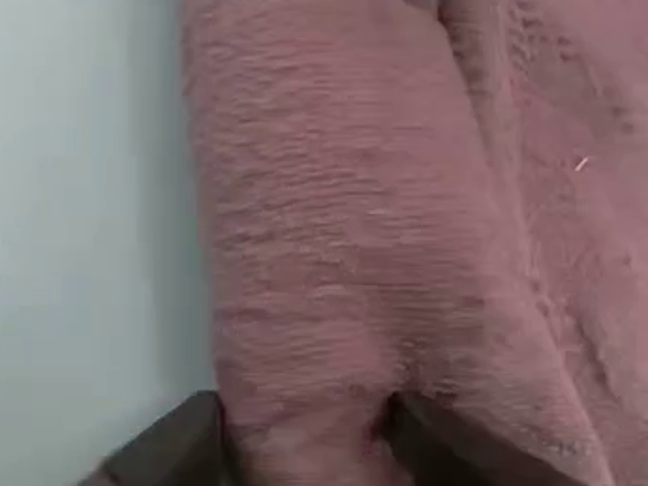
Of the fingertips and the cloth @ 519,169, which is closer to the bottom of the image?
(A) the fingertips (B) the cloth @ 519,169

(A)

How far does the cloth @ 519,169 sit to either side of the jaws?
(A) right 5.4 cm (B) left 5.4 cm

(A)

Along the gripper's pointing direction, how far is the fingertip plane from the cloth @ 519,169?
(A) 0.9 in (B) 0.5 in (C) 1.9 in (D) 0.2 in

(C)

